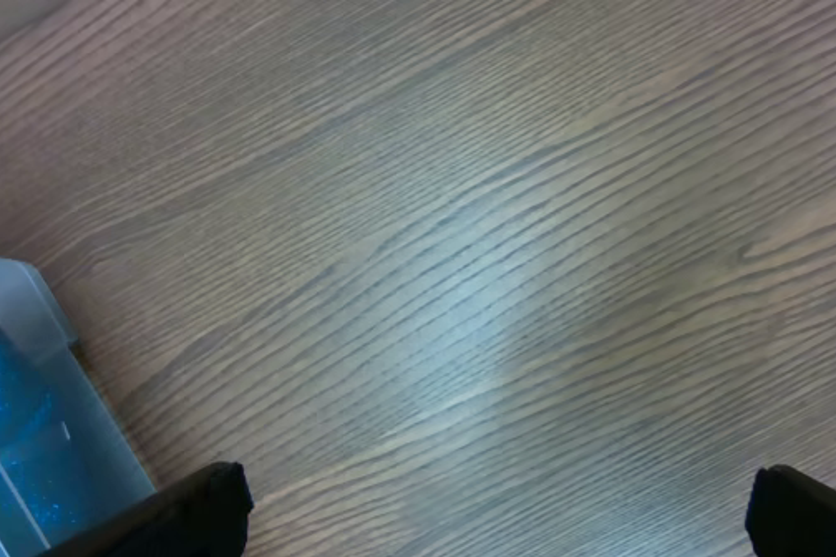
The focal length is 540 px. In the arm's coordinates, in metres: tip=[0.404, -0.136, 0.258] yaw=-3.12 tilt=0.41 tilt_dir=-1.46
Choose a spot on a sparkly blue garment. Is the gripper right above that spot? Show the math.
Sparkly blue garment: at (17, 416)
Going straight down, the gripper lands at: (515, 340)
Error right in the image ≈ -0.296 m
Error up in the image ≈ -0.044 m
Image right, in the arm's axes = (cos(yaw), sin(yaw)) = (cos(-3.12), sin(-3.12)) = (-1.000, -0.022)
Image up, in the arm's axes = (-sin(yaw), cos(yaw)) = (0.022, -1.000)
Move = error right · image right + error up · image up = -0.296 · (-1.000, -0.022) + (-0.044) · (0.022, -1.000) = (0.295, 0.051) m
Goal = tip + move = (0.404, -0.136) + (0.295, 0.051) = (0.699, -0.085) m
Distance to move = √(0.295² + 0.051²) = 0.299 m
Lined up (within 0.02 m)? 0.299 ≥ 0.02, so no
